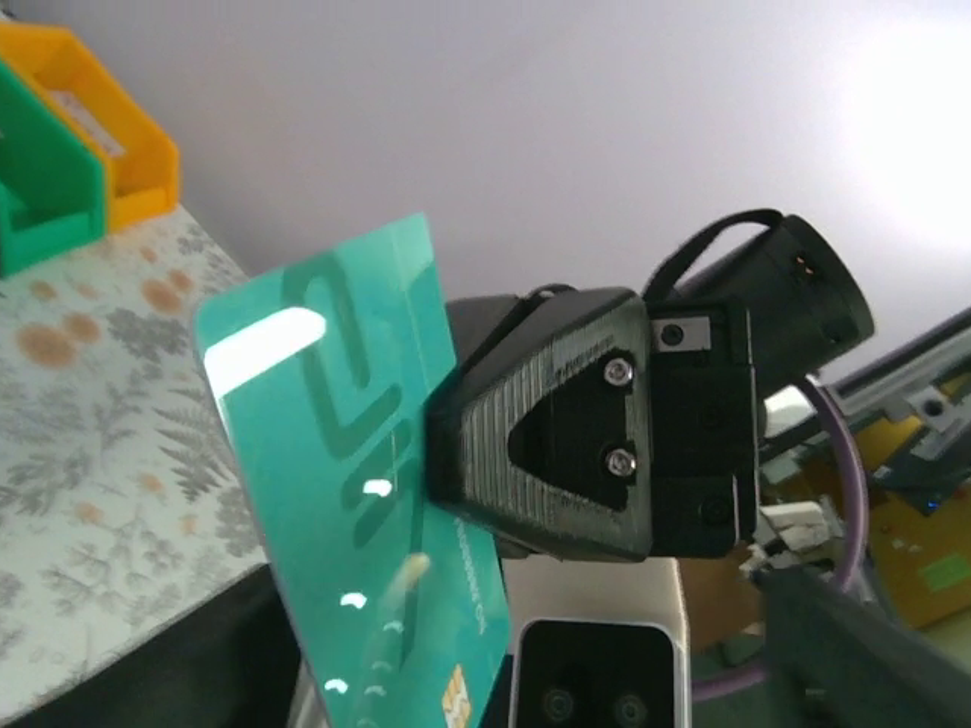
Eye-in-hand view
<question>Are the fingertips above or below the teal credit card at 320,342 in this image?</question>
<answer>Below.</answer>
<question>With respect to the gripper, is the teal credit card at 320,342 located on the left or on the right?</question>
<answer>Left.</answer>
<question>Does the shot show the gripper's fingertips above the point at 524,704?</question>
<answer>Yes.</answer>
